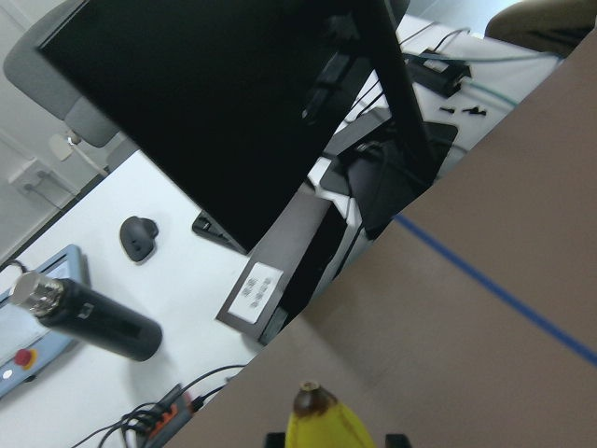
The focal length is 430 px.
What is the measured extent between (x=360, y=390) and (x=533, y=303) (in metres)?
0.185

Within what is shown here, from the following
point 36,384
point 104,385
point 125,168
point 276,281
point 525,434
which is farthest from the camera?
point 125,168

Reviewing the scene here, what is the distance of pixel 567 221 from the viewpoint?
0.433 metres

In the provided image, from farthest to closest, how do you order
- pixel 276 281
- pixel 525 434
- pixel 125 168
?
pixel 125 168 → pixel 276 281 → pixel 525 434

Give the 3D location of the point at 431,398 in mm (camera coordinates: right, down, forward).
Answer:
(123, 163, 399)

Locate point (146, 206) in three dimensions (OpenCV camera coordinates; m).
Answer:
(-0.319, -0.033, 0.905)

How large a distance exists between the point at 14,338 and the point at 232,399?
1.867 feet

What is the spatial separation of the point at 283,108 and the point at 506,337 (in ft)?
1.082

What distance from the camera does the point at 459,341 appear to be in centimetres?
41.5

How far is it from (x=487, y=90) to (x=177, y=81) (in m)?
0.518

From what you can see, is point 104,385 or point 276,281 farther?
point 104,385

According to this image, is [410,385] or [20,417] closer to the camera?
[410,385]

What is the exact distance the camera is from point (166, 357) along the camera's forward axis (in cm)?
67.4

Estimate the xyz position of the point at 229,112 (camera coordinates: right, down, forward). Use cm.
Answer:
(-7.0, -11.0, 43.0)

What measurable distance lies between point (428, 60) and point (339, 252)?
1.277 ft

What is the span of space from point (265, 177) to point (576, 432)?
0.378m

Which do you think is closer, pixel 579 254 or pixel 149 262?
pixel 579 254

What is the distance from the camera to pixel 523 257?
17.03 inches

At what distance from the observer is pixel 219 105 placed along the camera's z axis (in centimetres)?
41.9

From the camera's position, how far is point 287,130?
50.9 cm

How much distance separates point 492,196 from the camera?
1.575 feet

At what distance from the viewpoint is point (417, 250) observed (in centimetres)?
48.2

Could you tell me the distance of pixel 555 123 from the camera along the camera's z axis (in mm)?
497
